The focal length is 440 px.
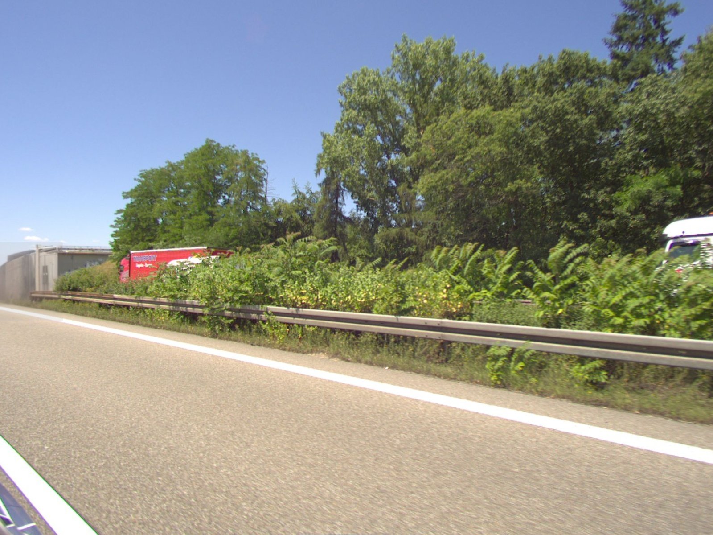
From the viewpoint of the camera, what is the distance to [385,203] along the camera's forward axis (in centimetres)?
5296

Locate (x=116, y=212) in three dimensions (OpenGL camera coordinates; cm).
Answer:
(-3492, 782, -6374)

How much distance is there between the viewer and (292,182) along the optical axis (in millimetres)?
59747

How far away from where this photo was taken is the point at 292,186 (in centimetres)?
6017

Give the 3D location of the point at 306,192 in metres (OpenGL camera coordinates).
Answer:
(-7.01, 10.07, -61.39)

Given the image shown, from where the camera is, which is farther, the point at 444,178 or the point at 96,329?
the point at 444,178

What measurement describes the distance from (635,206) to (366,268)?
23.2m

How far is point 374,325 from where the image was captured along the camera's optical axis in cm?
739

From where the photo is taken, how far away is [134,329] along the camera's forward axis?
11582mm

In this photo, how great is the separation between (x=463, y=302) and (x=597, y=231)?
23202 mm

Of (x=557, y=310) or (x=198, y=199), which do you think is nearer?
(x=557, y=310)

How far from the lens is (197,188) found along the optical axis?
61.8 meters

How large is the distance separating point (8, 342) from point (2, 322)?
5383 mm

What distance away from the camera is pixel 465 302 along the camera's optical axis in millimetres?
7288

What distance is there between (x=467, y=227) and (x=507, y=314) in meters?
31.3

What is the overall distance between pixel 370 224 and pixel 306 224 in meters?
9.68

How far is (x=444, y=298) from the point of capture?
7.23 meters

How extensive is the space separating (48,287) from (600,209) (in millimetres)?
29950

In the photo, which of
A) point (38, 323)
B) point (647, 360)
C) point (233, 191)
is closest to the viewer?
point (647, 360)

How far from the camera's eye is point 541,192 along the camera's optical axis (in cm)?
2966

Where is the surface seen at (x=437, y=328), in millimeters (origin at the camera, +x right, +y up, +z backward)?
(1219, -895, -6777)

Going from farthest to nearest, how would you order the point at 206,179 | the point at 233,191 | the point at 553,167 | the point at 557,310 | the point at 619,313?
1. the point at 206,179
2. the point at 233,191
3. the point at 553,167
4. the point at 557,310
5. the point at 619,313

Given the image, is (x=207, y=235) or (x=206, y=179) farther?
(x=206, y=179)
